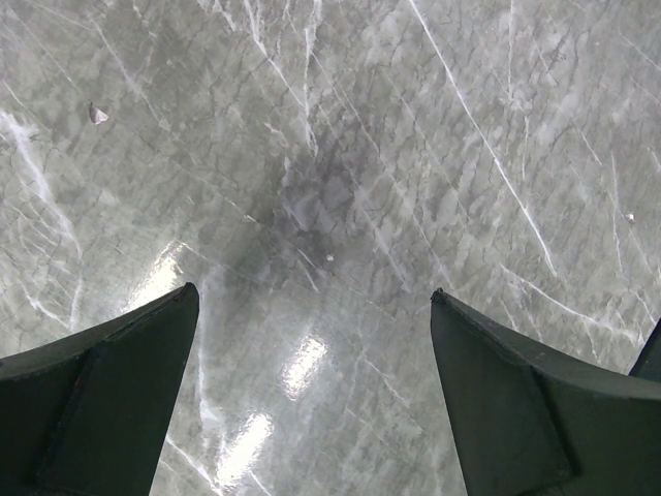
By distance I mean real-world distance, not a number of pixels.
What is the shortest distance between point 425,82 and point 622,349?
25.9cm

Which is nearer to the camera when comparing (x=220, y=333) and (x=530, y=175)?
(x=220, y=333)

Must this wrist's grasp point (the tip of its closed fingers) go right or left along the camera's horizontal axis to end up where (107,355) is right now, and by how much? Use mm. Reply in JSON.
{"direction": "left", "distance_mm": 43}

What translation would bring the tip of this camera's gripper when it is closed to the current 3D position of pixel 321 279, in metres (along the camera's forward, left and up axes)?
(0.112, -0.001, -0.001)

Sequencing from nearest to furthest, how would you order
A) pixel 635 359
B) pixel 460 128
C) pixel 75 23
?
pixel 75 23 → pixel 460 128 → pixel 635 359

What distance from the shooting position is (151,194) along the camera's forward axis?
0.778 feet

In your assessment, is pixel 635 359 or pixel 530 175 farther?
pixel 635 359

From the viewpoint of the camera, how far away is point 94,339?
9.2cm

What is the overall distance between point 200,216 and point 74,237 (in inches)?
2.78

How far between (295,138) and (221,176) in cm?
5.2

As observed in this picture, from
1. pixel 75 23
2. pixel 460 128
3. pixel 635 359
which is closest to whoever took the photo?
pixel 75 23

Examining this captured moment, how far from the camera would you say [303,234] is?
0.258 meters

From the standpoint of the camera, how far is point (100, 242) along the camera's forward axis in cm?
23.2

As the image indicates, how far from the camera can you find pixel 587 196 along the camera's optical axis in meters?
0.306

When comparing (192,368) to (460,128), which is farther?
(460,128)

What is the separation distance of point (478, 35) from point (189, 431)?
326 millimetres

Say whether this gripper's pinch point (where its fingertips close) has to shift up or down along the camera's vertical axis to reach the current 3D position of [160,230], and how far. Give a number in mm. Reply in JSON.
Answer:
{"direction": "up", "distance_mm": 29}

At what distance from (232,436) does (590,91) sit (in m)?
0.356

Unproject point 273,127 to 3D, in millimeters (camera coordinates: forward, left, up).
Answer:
(252, 35, 77)

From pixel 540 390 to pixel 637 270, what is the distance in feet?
1.054

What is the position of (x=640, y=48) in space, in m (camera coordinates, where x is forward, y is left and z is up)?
(0.315, -0.245, 0.159)

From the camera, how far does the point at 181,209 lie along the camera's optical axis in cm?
24.1

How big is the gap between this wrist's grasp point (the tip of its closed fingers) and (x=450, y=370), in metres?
0.054

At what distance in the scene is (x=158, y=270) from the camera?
23.9cm

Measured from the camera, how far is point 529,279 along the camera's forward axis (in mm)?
296

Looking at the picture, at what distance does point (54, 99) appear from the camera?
0.225 metres

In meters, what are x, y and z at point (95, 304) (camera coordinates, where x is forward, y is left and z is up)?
(0.232, 0.135, -0.031)
